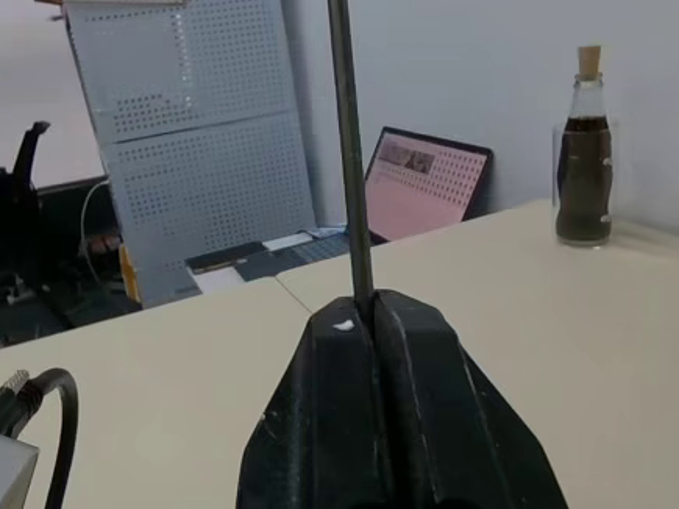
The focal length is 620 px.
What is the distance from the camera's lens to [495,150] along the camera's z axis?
917 mm

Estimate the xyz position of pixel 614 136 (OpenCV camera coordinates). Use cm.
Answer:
(27.6, -11.8, 63.2)

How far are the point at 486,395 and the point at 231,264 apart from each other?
1.17 meters

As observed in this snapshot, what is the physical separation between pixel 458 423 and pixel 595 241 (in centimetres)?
64.3

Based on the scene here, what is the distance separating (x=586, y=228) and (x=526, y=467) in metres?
0.63

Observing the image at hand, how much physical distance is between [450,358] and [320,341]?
0.052ft

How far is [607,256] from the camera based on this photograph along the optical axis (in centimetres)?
63.8

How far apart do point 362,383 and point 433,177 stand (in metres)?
1.00

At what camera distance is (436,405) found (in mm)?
68

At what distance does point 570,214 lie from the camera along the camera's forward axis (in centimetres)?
65.2

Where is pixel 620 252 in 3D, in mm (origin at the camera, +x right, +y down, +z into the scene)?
(288, -2, 647)

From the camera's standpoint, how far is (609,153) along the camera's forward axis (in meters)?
0.63

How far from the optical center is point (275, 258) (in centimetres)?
121.4

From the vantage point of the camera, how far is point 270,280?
0.70 meters

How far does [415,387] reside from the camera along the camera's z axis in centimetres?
6.9

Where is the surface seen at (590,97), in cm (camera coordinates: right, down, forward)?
(25.1, -15.7, 62.8)

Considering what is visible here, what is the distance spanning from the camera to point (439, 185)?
1035 mm
